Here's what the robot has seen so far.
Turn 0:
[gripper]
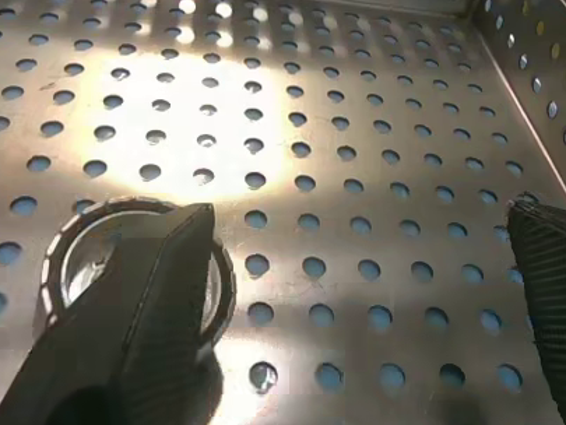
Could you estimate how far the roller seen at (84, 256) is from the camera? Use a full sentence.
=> The range from the camera to the roller seen at (84, 256) is 12.4 cm.
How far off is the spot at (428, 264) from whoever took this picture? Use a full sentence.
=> The spot at (428, 264) sits 15.2 cm from the camera.
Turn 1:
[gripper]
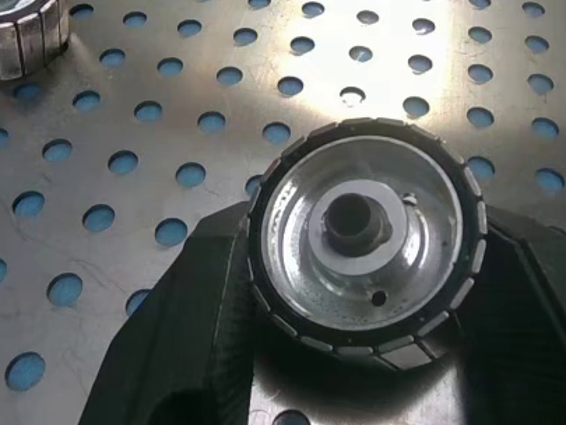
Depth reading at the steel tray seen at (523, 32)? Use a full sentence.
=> The distance from the camera to the steel tray seen at (523, 32) comes out to 15.2 cm.
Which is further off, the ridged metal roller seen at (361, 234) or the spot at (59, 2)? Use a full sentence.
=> From the camera's viewpoint, the farther of the ridged metal roller seen at (361, 234) and the spot at (59, 2) is the spot at (59, 2).
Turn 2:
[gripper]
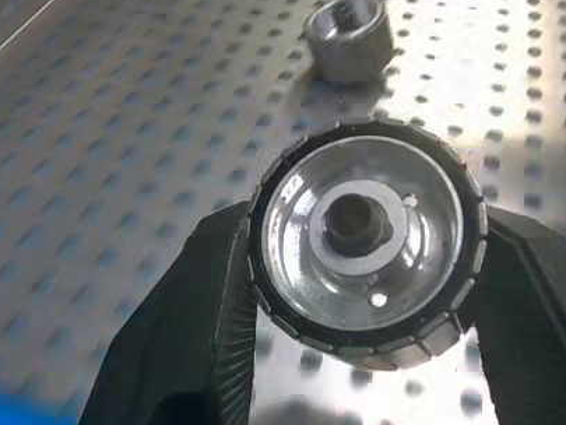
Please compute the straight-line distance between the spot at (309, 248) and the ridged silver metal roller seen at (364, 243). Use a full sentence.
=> As the crow flies, the spot at (309, 248) to the ridged silver metal roller seen at (364, 243) is 1.1 cm.
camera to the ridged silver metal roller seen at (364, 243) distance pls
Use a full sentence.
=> The ridged silver metal roller seen at (364, 243) lies at roughly 8.7 cm from the camera.
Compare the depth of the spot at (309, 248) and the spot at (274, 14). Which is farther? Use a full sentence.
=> Comparing the spot at (274, 14) and the spot at (309, 248), the more distant object is the spot at (274, 14).
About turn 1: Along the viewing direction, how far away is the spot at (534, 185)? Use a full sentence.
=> The image puts the spot at (534, 185) at a depth of 12.3 cm.
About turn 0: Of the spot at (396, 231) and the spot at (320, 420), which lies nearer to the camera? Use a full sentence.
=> From the camera's viewpoint, the closer of the spot at (396, 231) and the spot at (320, 420) is the spot at (320, 420).
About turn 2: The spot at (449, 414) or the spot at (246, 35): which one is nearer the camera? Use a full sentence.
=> Of the spot at (246, 35) and the spot at (449, 414), the one nearer the lens is the spot at (449, 414).
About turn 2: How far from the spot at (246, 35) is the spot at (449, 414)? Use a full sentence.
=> The actual distance between the spot at (449, 414) and the spot at (246, 35) is close to 19.3 cm.
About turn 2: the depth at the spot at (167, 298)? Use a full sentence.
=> Measured from the camera, the spot at (167, 298) is 7.9 cm away.
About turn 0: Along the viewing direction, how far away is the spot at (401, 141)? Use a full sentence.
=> The estimated depth of the spot at (401, 141) from the camera is 18.3 cm.
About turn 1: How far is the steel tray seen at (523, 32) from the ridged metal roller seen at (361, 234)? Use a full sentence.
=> Going straight from the steel tray seen at (523, 32) to the ridged metal roller seen at (361, 234) covers 10.1 cm.
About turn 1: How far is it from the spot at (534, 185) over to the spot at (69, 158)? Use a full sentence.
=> The spot at (534, 185) and the spot at (69, 158) sit about 10.5 cm from each other.
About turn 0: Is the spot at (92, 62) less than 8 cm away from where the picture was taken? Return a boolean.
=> false
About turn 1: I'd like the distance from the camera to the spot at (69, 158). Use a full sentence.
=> The image puts the spot at (69, 158) at a depth of 12.5 cm.
